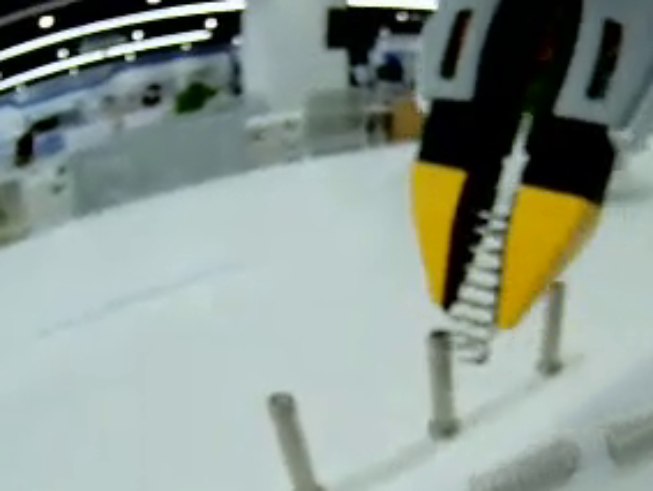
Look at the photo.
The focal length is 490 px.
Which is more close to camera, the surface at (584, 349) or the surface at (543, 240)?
surface at (543, 240)
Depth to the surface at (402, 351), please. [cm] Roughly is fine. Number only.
32
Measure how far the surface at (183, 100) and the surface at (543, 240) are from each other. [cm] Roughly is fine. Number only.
318
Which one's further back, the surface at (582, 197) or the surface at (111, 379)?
surface at (111, 379)
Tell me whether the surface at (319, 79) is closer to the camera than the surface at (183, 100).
no
